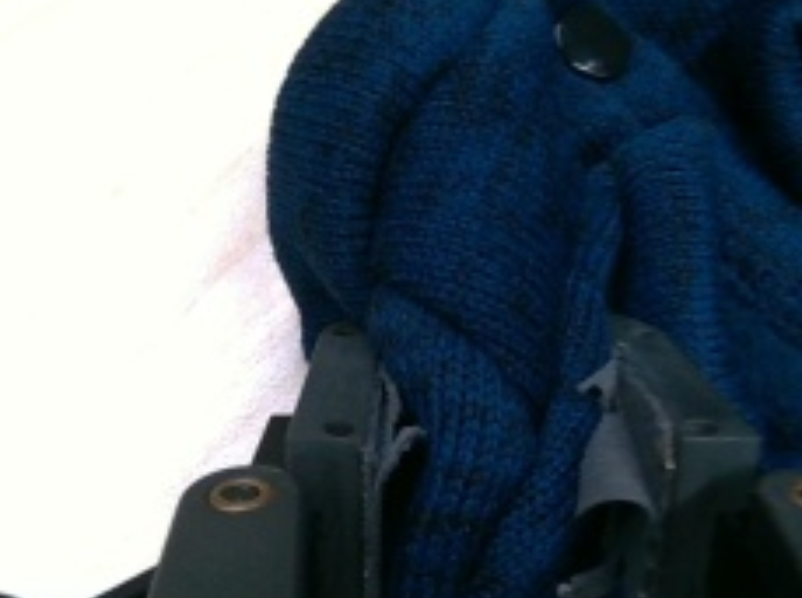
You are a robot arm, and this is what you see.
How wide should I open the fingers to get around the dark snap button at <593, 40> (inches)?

0.4 in

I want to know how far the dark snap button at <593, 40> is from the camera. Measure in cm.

I'd say 9.5 cm.

